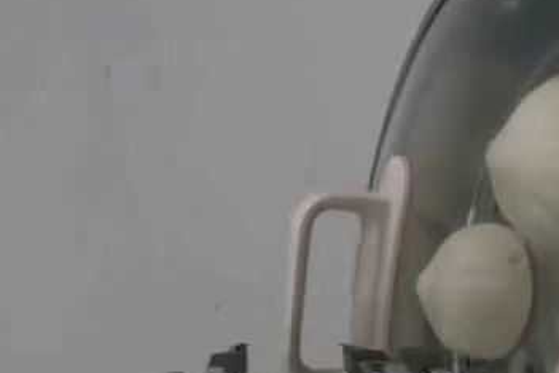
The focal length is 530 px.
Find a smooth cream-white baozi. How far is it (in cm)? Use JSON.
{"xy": [473, 287], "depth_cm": 27.8}
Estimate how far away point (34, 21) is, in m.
0.52
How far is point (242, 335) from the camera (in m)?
0.56
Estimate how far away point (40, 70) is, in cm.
52.6
